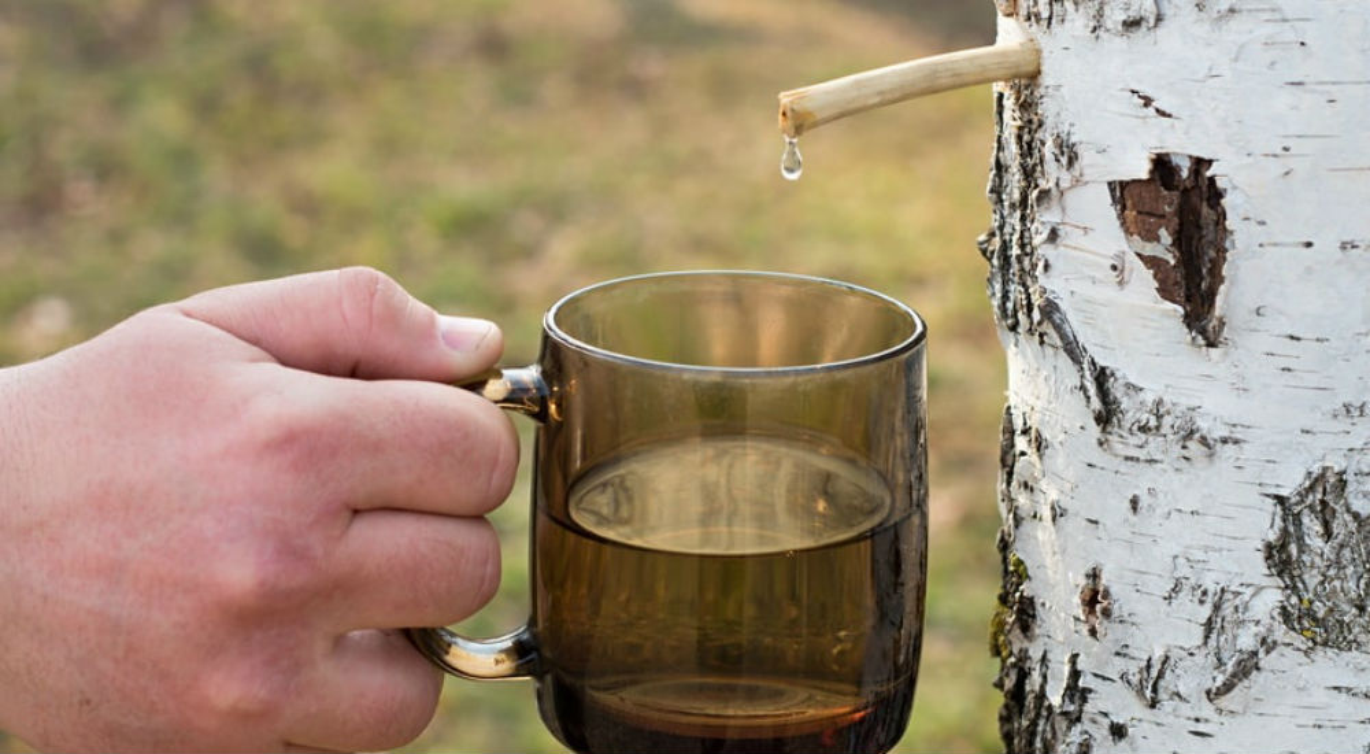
Question: How wide is the mug handle at (519, 639), so I know how far to open the claw?
Answer: 2.5 centimetres.

Question: Can u tell how long the mug handle at (519, 639) is
Answer: 6.6 centimetres.

Question: What length does the mug rim at (737, 372) have?
Answer: 7.9 centimetres.

Question: From where this photo was taken, how far away is the mug handle at (519, 639)?
Answer: 51.4 centimetres.

Question: Please estimate how far the pale wooden stick at (911, 80) lies from the mug rim at (737, 372).
Answer: 7.6 centimetres.

